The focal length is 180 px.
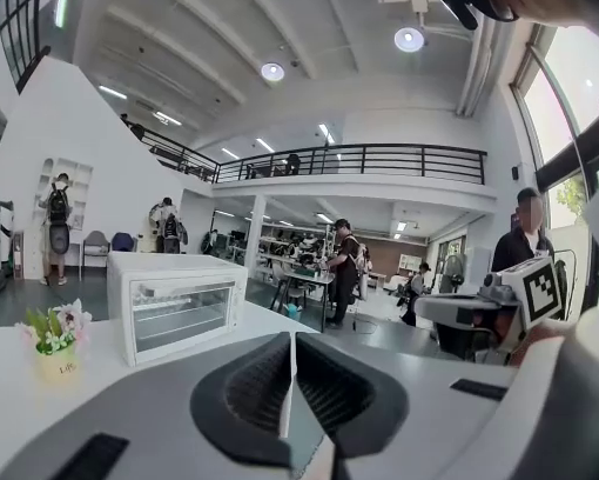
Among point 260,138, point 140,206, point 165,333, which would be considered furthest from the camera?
point 260,138

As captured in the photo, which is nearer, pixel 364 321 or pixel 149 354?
pixel 149 354

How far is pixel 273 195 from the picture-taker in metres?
4.61

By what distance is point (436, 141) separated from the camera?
3118 millimetres

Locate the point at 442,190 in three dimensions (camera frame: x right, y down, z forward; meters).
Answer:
(2.682, -0.957, 2.805)

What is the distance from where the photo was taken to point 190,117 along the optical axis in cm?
573.6

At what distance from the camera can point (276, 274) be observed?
2449mm

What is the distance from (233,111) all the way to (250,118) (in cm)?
102.2

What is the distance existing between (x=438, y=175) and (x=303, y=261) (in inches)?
138.89

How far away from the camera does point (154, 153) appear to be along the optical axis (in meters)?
4.03

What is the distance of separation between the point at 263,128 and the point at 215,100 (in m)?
2.18

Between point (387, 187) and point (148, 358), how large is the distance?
3842 millimetres

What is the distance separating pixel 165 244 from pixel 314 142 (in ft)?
20.23

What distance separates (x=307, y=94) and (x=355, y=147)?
2.44 m

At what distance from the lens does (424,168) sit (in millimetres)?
3155

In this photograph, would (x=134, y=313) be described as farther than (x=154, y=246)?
No

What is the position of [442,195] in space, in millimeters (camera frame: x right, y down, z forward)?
(2683, -848, 2821)

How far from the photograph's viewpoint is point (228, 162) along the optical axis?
221.17 inches

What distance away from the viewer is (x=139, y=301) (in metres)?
0.31

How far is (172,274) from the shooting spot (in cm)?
38.4

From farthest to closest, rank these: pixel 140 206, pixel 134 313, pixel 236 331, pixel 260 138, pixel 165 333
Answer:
pixel 260 138 > pixel 140 206 > pixel 236 331 > pixel 165 333 > pixel 134 313

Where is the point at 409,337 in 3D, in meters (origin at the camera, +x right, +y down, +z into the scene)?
(1.965, 1.689, 2.625)

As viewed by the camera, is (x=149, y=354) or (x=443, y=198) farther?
(x=443, y=198)
